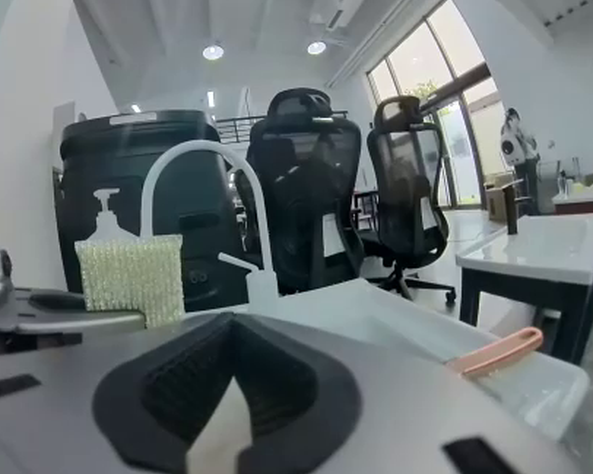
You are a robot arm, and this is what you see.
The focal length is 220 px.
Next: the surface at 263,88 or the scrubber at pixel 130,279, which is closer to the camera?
The scrubber at pixel 130,279
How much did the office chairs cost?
Can't tell from the photo.
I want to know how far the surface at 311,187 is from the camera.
About 83 centimetres
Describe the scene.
A gripper reaches over a white basin with a faucet in a bright indoor room. A pale yellow textured pad, a pump bottle and a pinkish handle are nearby. Behind them are black office chairs, a large dark container, a white-topped table and tall windows.
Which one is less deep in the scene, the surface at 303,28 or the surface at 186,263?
The surface at 186,263
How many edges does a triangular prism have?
Nine edges
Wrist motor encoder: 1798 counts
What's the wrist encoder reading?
1798 counts
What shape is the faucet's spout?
The spout is a curved arch, like an upside-down U.
